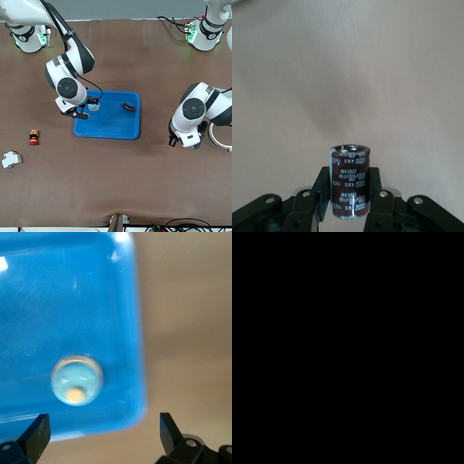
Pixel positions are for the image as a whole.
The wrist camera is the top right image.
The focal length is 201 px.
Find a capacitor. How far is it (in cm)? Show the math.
Position in the image: (348, 183)
Edges: (350, 144), (350, 219)
Size in pixels = 219 − 144 = 75 px
Real size ≈ 4.9 cm
Depth = focal length × real size ÷ size in pixels = 201 × 4.9 ÷ 75 = 13.1 cm
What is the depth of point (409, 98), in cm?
23.8
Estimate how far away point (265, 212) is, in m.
0.100
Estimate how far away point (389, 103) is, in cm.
23.9
